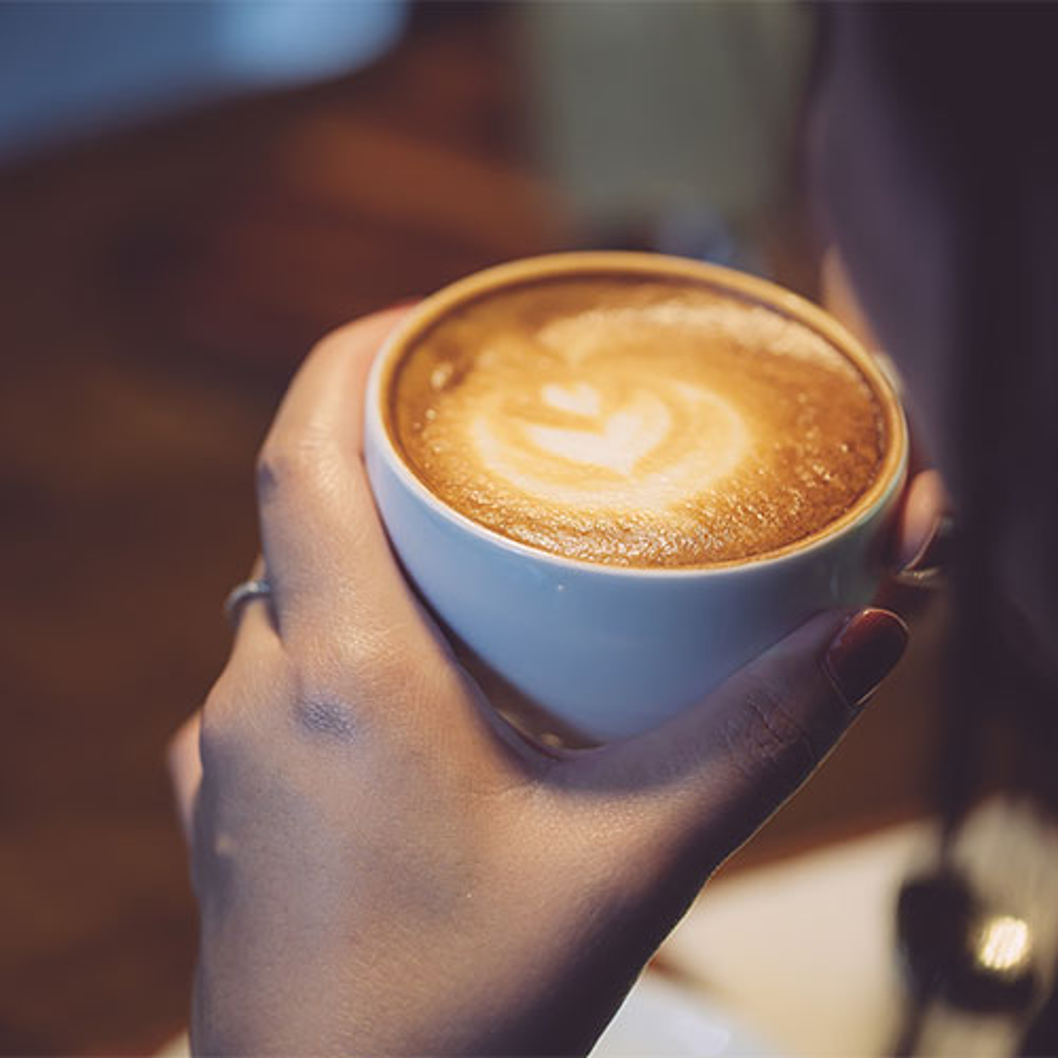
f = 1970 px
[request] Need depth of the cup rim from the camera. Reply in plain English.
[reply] Somewhere near 39.3 cm.
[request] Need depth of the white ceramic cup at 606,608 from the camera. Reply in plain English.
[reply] Somewhere near 31.2 cm.
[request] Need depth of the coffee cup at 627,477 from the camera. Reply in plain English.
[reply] Somewhere near 34.8 cm.
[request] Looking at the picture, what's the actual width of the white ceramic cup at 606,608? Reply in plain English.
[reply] Just about 8.0 cm.
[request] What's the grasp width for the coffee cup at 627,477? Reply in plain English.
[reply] About 9.4 cm across.
